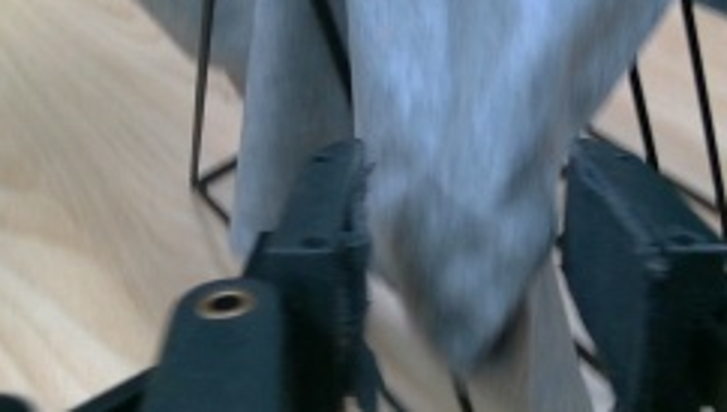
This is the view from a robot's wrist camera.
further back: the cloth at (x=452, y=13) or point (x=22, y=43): Point (x=22, y=43)
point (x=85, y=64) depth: 0.364 meters
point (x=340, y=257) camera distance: 0.075 meters
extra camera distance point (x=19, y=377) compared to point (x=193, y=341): 0.181 meters
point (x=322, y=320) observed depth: 0.076 meters
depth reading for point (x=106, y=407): 0.066 meters
